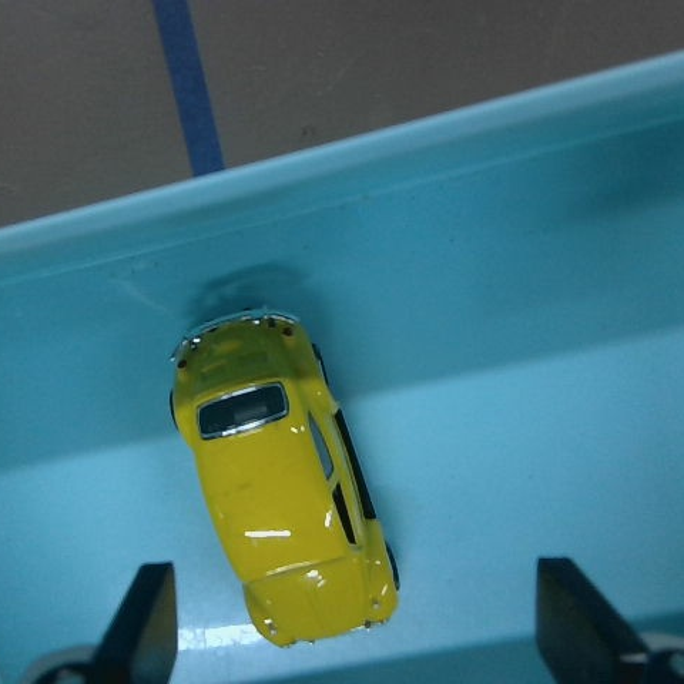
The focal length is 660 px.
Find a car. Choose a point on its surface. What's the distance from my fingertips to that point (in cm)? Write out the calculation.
Where the fingertips would meet: pixel (352, 580), depth: about 16.0 cm
Car: pixel (254, 406), depth: about 17.9 cm
Ahead = object depth - fingertip depth = 17.9 - 16.0 = 1.9 cm
Right of the fingertips: about -2.5 cm
Down from the fingertips: about -4.0 cm
Distance = sqrt(ahead^2 + right^2 + down^2) = sqrt(1.9^2 + (-2.5)^2 + (-4.0)^2) = 5.1 cm
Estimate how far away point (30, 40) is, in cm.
19.6
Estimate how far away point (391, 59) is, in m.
0.189
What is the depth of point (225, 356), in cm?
18.6
